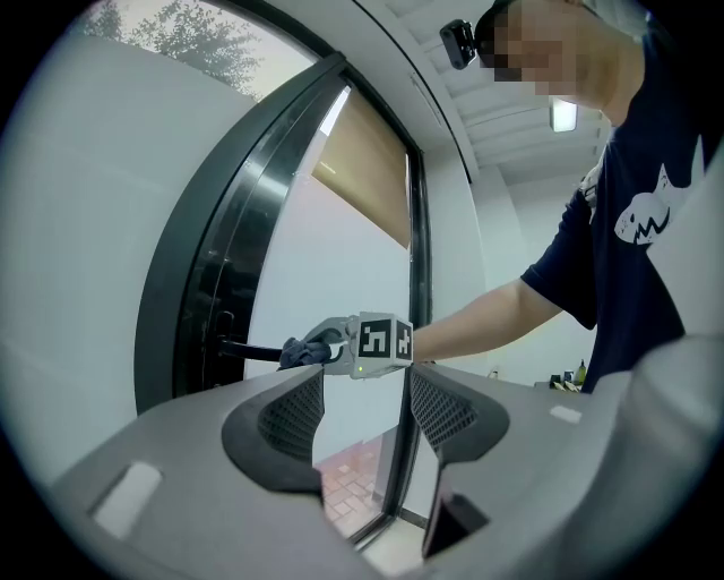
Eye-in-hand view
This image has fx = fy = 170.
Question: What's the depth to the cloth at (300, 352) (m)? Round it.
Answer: approximately 0.26 meters

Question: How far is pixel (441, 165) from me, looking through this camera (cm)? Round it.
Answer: approximately 105 centimeters

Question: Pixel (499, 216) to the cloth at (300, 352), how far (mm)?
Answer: approximately 1693 millimeters

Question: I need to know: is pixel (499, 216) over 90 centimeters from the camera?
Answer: yes

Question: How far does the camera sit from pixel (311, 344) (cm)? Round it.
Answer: approximately 28 centimeters

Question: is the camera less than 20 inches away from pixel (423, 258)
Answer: no

